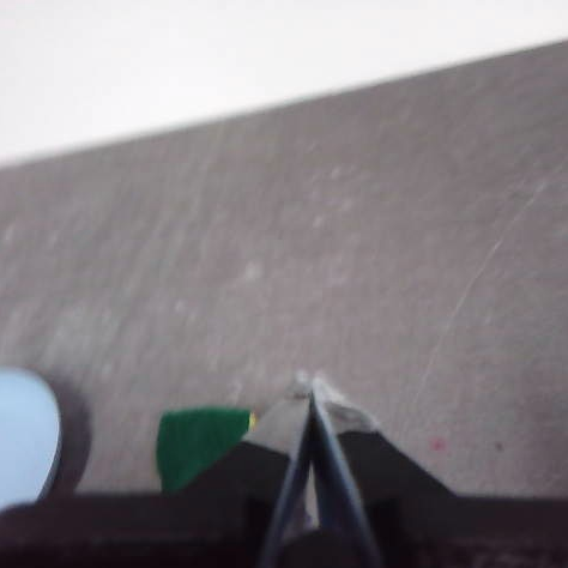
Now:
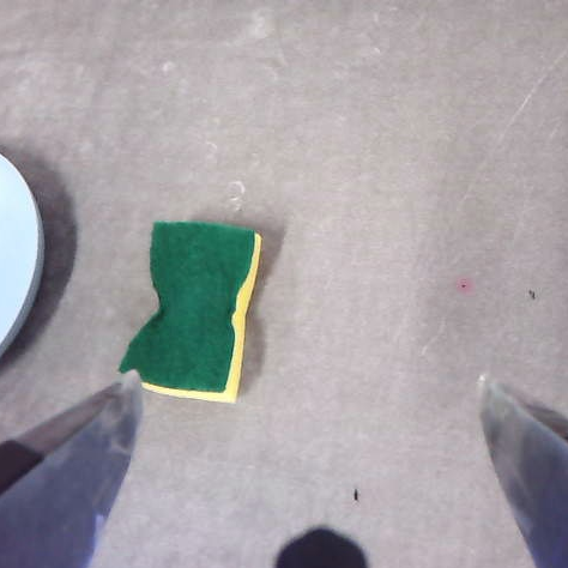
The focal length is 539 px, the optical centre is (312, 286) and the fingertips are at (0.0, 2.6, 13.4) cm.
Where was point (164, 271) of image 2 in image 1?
[168, 454]
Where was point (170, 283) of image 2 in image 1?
[173, 464]
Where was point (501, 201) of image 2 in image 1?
[457, 372]
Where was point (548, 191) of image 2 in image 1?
[494, 360]
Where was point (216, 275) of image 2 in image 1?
[215, 450]
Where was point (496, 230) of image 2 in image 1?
[458, 396]
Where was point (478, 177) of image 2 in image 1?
[435, 357]
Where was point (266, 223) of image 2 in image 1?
[260, 411]
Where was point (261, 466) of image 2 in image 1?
out of view
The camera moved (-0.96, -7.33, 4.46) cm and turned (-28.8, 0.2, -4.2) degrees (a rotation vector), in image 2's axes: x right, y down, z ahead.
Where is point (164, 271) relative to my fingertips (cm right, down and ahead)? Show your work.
Match in image 1: (168, 454)
Lens distortion: small
Corrected for the turn = (168, 454) rotated by (28.8, -0.2, 4.2) degrees = (167, 166)
Disparity in y = 166 − 271 = -105 px
Pixels from centre = 166 − 286 = -120 px
Depth = (focal length × move down − pixels from centre × move ahead) / disparity = (539 × (-7.33) − (-120) × 4.46) / (-105) = (-3950.87 − (-535.2)) / (-105) = -3415.67 / (-105) = 32.5 cm
Right of the camera = (x − centre x) × depth / focal length = (164 − 312) × 32.5 / 539 = -8.9 cm
Down from the camera = (y − centre y) × depth / focal length = (271 − 286) × 32.5 / 539 = -0.9 cm
From the fingertips = (right, down, depth) − fingertips = (-8.9, -0.9, 32.5) − (0.0, 2.6, 13.4) = (-8.9, -3.5, 19.1) cm
If I closed now, would that point be between the fingertips? no
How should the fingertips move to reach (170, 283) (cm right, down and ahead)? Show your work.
Match in image 1: (173, 464)
Lens distortion: small
Corrected for the turn = (173, 464) rotated by (28.8, -0.2, 4.2) degrees = (173, 176)
Disparity in y = 176 − 283 = -107 px
Pixels from centre = 176 − 286 = -110 px
Depth = (focal length × move down − pixels from centre × move ahead) / disparity = (539 × (-7.33) − (-110) × 4.46) / (-107) = (-3950.87 − (-490.6)) / (-107) = -3460.27 / (-107) = 32.3 cm
Right of the camera = (x − centre x) × depth / focal length = (170 − 312) × 32.3 / 539 = -8.5 cm
Down from the camera = (y − centre y) × depth / focal length = (283 − 286) × 32.3 / 539 = -0.2 cm
From the fingertips = (right, down, depth) − fingertips = (-8.5, -0.2, 32.3) − (0.0, 2.6, 13.4) = (-8.5, -2.8, 18.9) cm
If I closed now, would that point be between the fingertips? no
